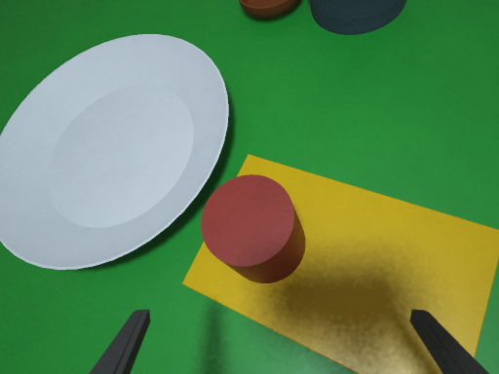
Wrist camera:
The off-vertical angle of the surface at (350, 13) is 1°.
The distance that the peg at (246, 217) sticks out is 5 centimeters.
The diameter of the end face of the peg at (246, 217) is 5 centimeters.
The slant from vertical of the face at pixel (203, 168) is 55°.
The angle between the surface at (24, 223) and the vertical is 57°.
